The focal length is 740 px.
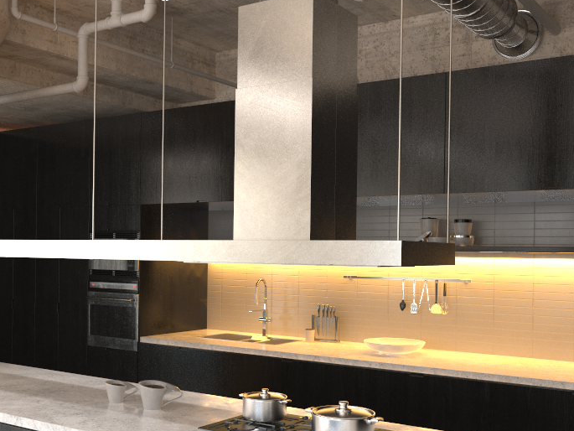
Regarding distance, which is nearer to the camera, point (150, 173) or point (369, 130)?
point (369, 130)

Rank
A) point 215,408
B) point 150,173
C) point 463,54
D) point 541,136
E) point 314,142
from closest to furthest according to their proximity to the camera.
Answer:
point 314,142 < point 215,408 < point 541,136 < point 463,54 < point 150,173

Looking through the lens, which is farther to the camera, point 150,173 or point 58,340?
point 58,340

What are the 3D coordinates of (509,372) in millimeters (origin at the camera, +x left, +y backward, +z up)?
(-1512, -5087, -1072)

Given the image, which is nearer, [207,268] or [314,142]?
[314,142]

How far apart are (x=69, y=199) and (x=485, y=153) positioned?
417 centimetres

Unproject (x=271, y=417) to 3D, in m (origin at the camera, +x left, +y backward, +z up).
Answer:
(0.07, -3.35, -0.92)

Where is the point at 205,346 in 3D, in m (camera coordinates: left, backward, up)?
(0.70, -6.35, -1.13)

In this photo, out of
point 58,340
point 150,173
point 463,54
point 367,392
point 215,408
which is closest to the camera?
point 215,408

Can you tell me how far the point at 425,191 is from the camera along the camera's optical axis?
5319mm

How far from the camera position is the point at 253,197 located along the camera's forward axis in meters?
3.10

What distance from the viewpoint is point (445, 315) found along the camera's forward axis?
6241 millimetres

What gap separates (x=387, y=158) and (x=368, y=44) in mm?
1700

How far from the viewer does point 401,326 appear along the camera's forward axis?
21.1 feet

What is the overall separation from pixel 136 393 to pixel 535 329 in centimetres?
331

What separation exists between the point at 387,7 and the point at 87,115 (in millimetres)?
3333

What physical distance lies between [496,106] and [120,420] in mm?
3228

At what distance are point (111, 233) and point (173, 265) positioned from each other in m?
0.67

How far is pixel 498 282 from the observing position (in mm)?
6021

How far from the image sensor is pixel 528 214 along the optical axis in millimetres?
5929

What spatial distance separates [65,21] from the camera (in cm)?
606

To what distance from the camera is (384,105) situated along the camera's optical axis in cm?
553

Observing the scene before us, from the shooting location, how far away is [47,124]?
27.4 feet
